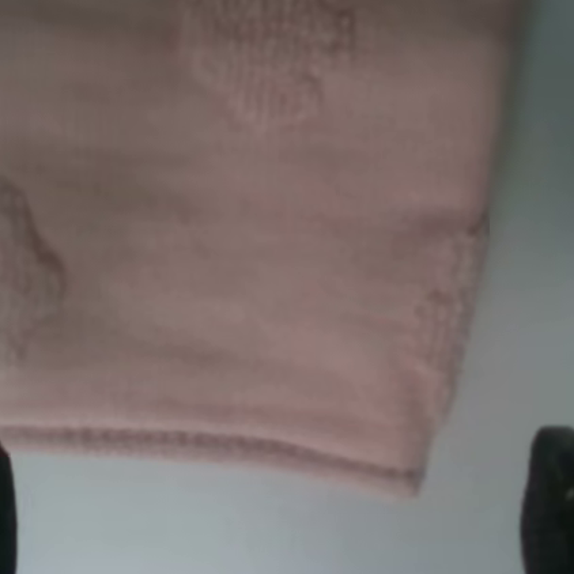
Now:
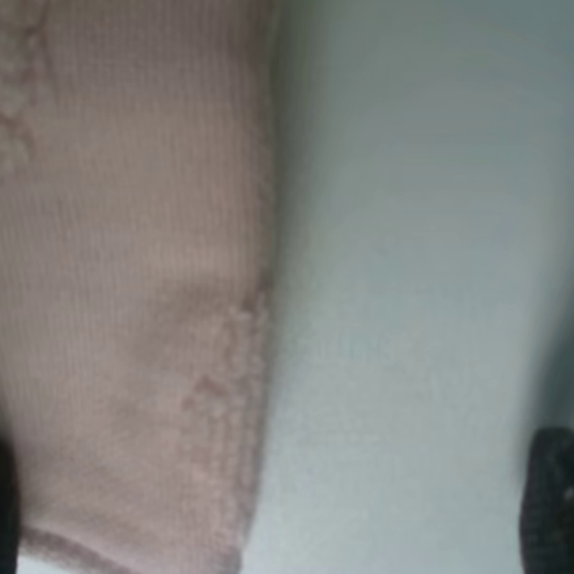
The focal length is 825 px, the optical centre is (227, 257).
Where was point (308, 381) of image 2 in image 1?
[489, 317]
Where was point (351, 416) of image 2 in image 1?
[520, 351]
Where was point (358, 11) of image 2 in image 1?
out of view
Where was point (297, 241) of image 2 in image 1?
[500, 198]
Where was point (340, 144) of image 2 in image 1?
[547, 123]
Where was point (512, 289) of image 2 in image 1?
out of view
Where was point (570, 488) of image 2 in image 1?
on the gripper
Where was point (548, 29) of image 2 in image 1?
out of view
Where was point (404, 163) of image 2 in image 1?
out of view
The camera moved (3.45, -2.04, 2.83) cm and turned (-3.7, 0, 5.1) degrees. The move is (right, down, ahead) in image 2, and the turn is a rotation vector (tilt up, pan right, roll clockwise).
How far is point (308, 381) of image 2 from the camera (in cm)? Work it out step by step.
Same point in image 1: (489, 317)
Lens distortion: small
With the camera's turn undone = (489, 317) rotated by (3.7, 0, -5.1) degrees = (490, 240)
Shift in x = 490 − 308 = 182 px
Pixels from centre = 490 − 227 = 263 px
Depth = (focal length × move right − pixels from centre × move ahead) ÷ shift = (825 × 3.45 − 263 × 2.83) ÷ 182 = (2846.25 − 744.29) ÷ 182 = 2101.96 ÷ 182 = 11.5 cm
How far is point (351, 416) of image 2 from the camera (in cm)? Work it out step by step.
Same point in image 1: (520, 351)
Lens distortion: small
With the camera's turn undone = (520, 351) rotated by (3.7, 0, -5.1) degrees = (524, 271)
Shift in x = 524 − 351 = 173 px
Pixels from centre = 524 − 227 = 297 px
Depth = (focal length × move right − pixels from centre × move ahead) ÷ shift = (825 × 3.45 − 297 × 2.83) ÷ 173 = (2846.25 − 840.51) ÷ 173 = 2005.74 ÷ 173 = 11.6 cm
